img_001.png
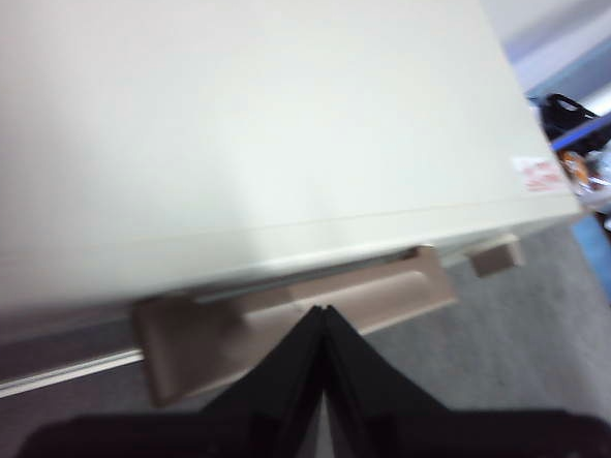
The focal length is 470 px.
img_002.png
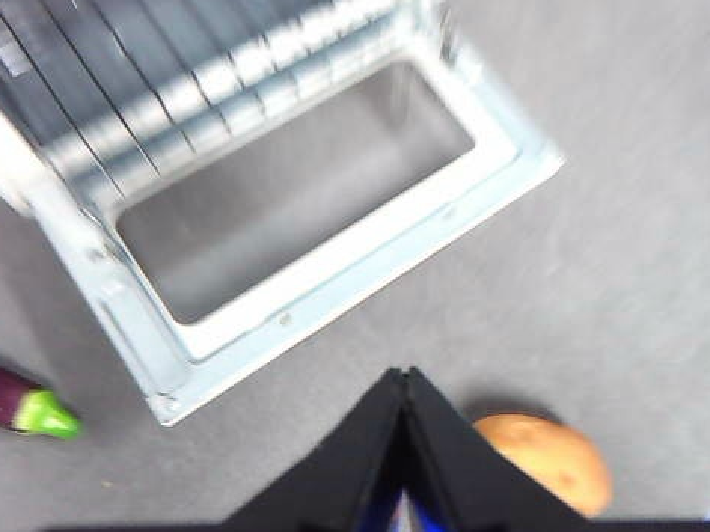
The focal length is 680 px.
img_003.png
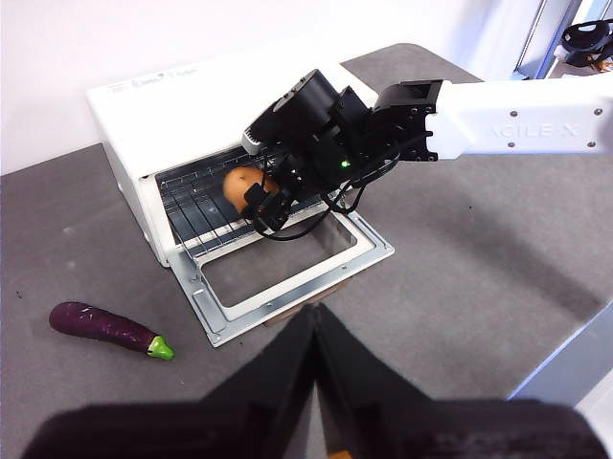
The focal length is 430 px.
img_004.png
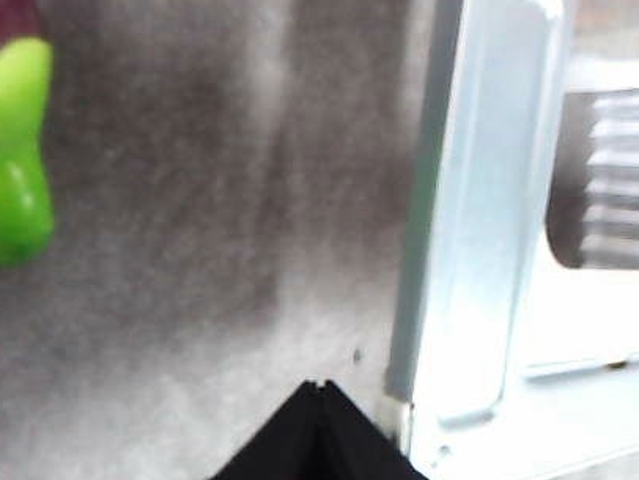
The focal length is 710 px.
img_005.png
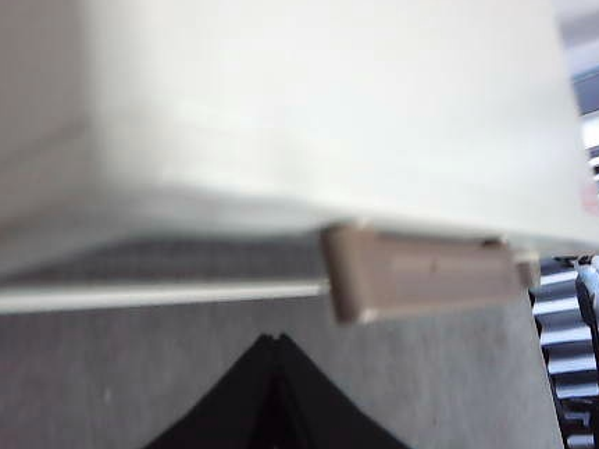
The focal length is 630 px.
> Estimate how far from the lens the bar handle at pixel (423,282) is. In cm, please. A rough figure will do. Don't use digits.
nineteen centimetres
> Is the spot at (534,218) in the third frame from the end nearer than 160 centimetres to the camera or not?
yes
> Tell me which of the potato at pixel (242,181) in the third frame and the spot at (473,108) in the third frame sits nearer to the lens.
the spot at (473,108) in the third frame
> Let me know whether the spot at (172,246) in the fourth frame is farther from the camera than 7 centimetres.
yes
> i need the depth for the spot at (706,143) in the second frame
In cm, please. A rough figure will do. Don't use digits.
fifty centimetres
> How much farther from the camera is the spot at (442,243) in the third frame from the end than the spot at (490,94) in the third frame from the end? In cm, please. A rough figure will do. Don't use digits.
thirty-three centimetres
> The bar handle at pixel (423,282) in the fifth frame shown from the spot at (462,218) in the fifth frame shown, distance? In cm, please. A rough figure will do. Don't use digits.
three centimetres
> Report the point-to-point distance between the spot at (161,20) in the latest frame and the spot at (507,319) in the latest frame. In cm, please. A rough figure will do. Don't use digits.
seventy-seven centimetres
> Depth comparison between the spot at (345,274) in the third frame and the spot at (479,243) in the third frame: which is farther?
the spot at (479,243) in the third frame
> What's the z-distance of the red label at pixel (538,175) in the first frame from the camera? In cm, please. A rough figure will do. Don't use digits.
twenty-seven centimetres
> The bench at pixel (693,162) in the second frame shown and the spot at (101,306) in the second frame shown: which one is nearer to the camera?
the spot at (101,306) in the second frame shown
